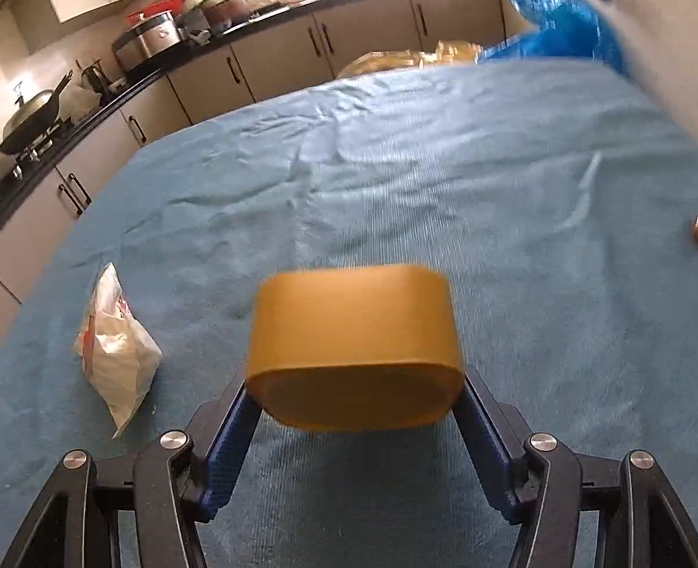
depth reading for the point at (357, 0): 1.011 m.
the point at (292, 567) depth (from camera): 0.102 m.
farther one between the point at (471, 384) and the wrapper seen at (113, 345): The wrapper seen at (113, 345).
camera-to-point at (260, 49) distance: 1.186 m.
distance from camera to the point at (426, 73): 0.364 m.
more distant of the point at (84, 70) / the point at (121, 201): The point at (84, 70).
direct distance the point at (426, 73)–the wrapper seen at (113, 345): 0.408 m.
